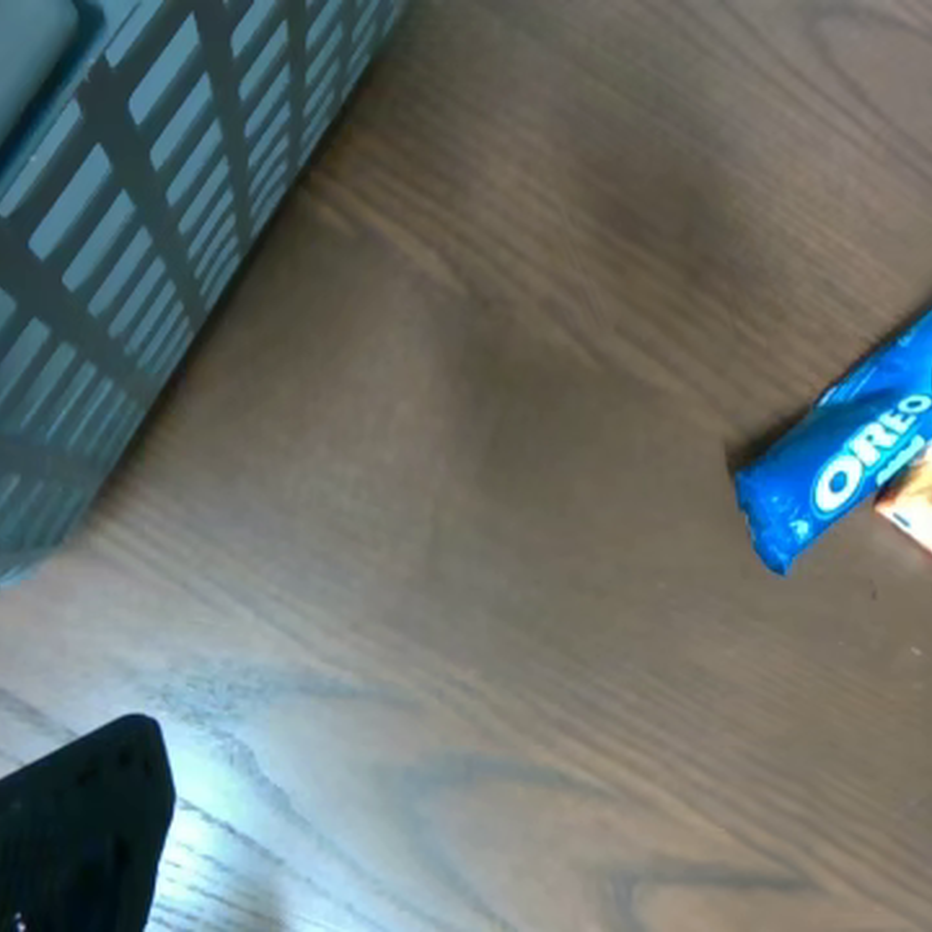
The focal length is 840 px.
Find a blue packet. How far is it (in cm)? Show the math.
Pixel: (878, 415)
Opposite edges: (842, 381), (913, 460)
Apparent size = sqrt((913 - 842)**2 + (460 - 381)**2) = 106 px
Actual size ~ 5.4 cm
Distance from the camera = focal length * actual size / apparent size = 840 * 5.4 / 106 = 42.8 cm
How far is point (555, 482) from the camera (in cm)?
40.7
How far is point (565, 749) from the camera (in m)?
0.392
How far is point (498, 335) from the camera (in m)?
0.409
